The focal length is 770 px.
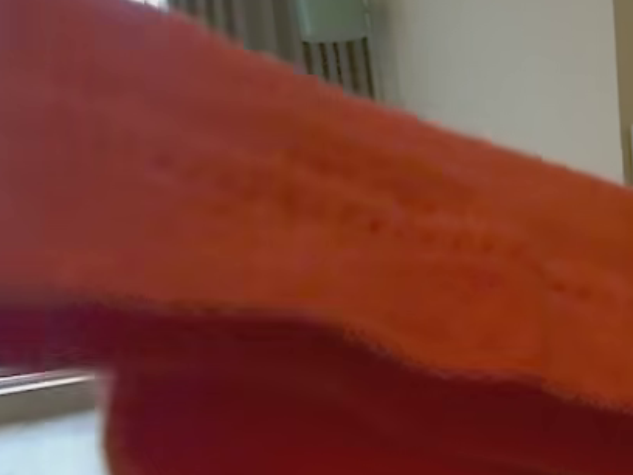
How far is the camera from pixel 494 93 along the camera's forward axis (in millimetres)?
2617

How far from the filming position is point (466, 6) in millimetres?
2785

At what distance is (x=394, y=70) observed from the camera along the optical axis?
356.9 cm

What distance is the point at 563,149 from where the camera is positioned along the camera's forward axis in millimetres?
2193
